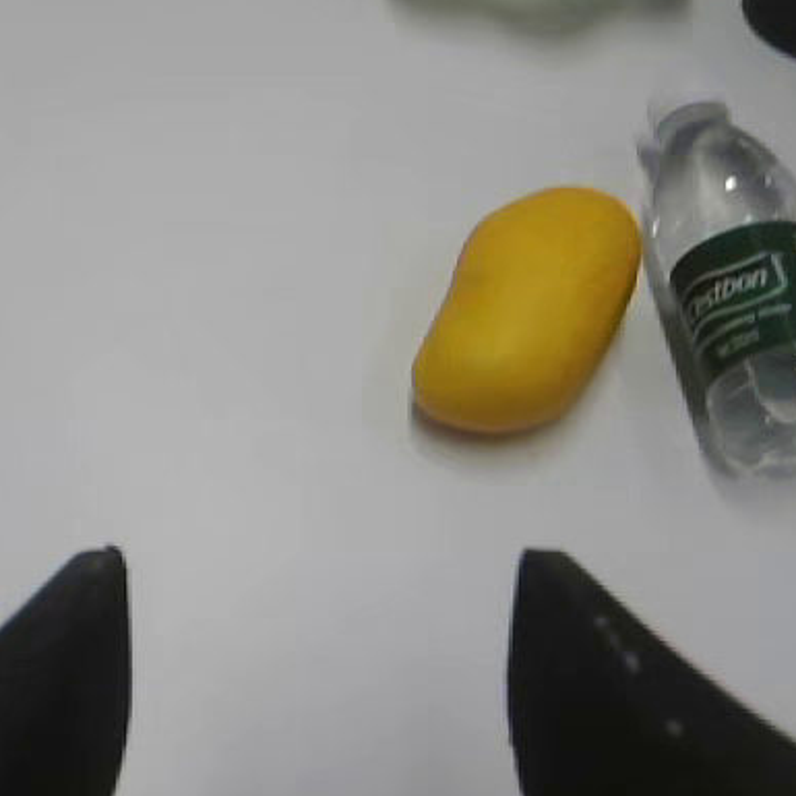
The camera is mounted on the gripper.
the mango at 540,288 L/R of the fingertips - right
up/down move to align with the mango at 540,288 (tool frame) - down 0.034 m
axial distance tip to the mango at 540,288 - 0.249 m
